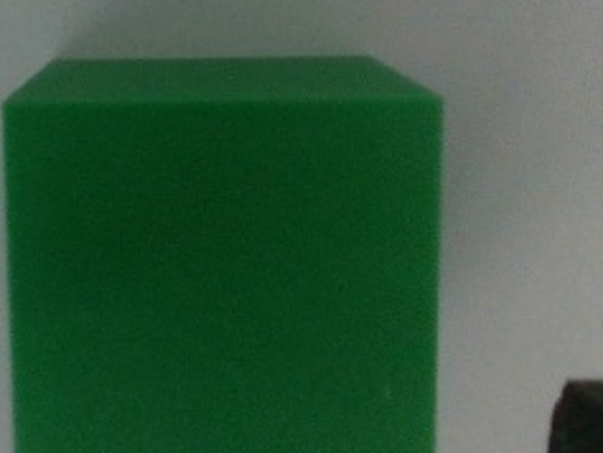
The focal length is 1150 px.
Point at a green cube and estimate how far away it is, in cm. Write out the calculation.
Pixel: (225, 179)
Endpoints: (11, 286), (436, 286)
Apparent size = 436 − 11 = 425 px
Physical size ≈ 4.9 cm
Depth = focal length × physical size / apparent size = 1150 × 4.9 / 425 = 13.3 cm
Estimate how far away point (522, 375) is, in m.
0.184
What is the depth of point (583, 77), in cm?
17.5
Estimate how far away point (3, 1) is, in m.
0.177
